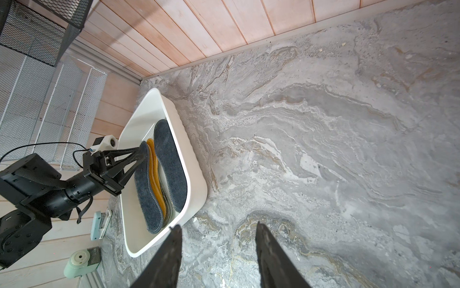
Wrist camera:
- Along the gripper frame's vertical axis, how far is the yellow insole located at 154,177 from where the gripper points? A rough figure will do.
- Down: 19 centimetres.
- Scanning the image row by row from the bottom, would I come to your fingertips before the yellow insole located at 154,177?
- Yes.
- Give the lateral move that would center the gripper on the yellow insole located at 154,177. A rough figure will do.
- Left: 18 centimetres.
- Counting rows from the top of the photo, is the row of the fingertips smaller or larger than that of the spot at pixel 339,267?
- Smaller.
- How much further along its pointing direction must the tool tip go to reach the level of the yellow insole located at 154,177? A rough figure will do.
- 29 centimetres.
